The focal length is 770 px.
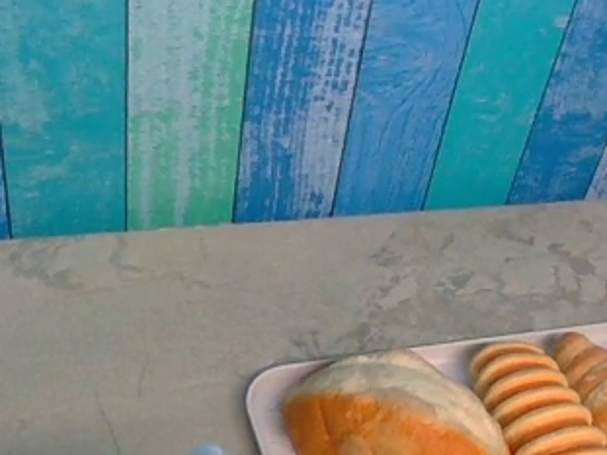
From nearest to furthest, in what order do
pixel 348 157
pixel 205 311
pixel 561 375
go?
pixel 561 375
pixel 205 311
pixel 348 157

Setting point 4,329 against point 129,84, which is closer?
point 4,329

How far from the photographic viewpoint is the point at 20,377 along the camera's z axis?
0.495 m

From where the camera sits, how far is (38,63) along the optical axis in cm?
55.5

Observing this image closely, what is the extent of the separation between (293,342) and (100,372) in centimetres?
14.0

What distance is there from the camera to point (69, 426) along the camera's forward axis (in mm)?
470

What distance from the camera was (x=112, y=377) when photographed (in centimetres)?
50.6

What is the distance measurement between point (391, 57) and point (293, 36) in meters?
0.090

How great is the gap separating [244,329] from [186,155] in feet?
0.532

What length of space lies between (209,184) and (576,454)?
0.362m

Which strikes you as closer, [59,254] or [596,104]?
[59,254]

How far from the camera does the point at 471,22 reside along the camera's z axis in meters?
0.647

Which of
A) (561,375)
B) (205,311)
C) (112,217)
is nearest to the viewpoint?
(561,375)

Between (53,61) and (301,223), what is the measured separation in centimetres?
24.8

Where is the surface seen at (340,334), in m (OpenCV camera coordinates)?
(0.028, 0.081, 0.573)

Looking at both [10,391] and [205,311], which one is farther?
[205,311]

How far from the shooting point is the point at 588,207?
775mm

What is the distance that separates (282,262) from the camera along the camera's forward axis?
24.94 inches

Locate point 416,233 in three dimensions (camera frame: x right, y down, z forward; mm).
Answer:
(102, 6, 696)

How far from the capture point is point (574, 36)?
686 millimetres

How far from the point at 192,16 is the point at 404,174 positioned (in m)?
0.253

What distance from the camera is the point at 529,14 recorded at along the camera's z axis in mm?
659

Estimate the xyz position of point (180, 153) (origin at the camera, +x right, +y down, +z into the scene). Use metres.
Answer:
(-0.102, -0.061, 0.633)
